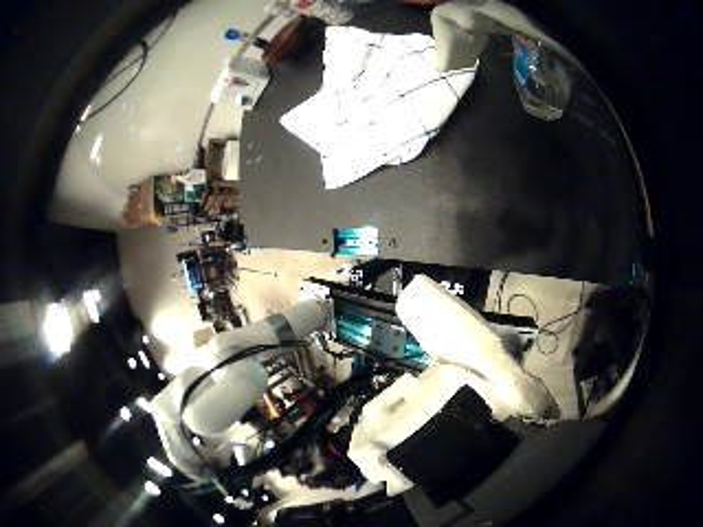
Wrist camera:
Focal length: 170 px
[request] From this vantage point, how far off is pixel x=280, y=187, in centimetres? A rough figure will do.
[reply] 39 cm
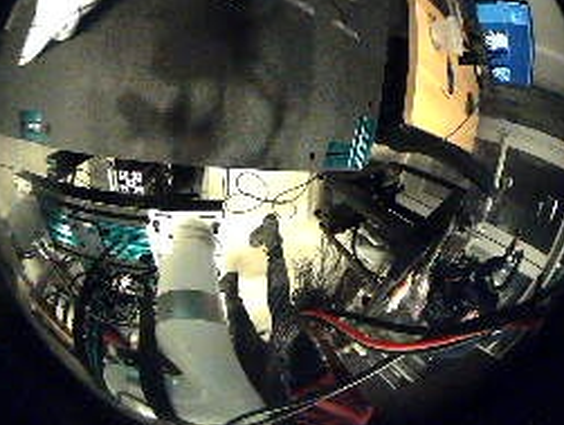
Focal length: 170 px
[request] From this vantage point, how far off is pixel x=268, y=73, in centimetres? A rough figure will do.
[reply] 14 cm
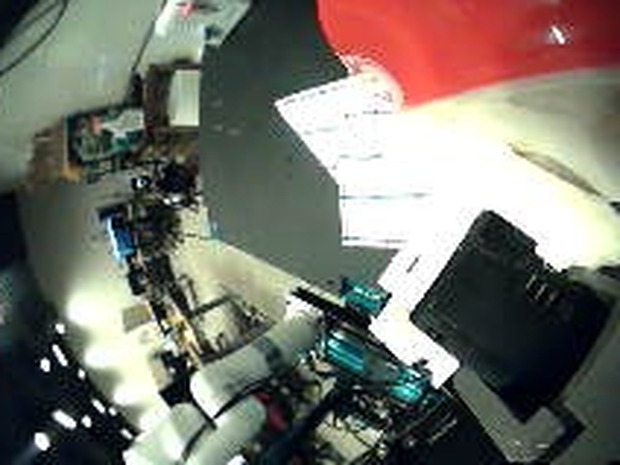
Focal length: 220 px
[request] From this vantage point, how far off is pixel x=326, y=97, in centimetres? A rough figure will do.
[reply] 29 cm
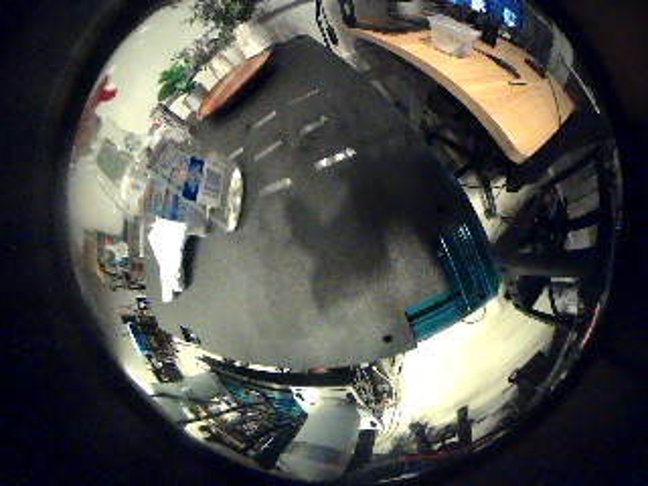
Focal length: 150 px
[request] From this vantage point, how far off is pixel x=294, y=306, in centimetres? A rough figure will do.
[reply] 13 cm
